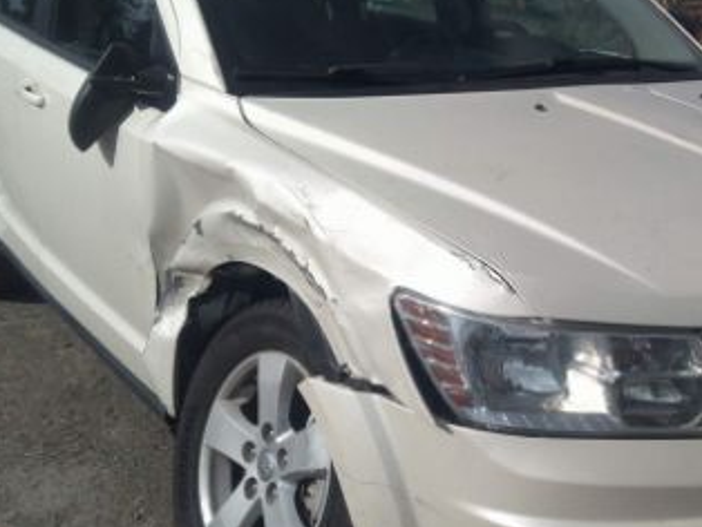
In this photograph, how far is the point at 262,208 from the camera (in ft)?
8.18

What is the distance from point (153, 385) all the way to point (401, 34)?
46.9 inches

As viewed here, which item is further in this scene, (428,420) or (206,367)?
(206,367)

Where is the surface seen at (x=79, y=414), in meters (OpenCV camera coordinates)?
(-0.91, 0.51, 4.01)

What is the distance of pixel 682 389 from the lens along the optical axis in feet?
6.34

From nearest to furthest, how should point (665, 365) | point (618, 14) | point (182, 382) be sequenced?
point (665, 365), point (182, 382), point (618, 14)

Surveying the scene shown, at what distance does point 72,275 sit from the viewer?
12.3 feet

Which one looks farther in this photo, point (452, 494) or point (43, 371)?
point (43, 371)

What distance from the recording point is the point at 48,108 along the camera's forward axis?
376 cm

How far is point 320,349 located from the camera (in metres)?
2.27

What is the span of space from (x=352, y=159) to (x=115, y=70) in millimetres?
868

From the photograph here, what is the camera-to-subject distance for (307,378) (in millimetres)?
2301

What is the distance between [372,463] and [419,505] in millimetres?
124

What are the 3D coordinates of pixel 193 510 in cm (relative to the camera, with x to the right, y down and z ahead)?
(-37, 59, 277)

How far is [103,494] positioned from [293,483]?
1.14 metres

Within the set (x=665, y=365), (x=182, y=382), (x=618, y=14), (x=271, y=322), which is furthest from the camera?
(x=618, y=14)

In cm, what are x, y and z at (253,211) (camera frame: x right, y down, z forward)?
(-21, -11, 252)

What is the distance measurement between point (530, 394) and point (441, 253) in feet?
0.99

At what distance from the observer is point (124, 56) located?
3.03 meters

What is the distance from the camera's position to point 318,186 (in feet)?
7.79

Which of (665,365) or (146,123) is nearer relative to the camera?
(665,365)

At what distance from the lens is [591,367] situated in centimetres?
194

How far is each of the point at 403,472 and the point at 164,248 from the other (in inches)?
46.0
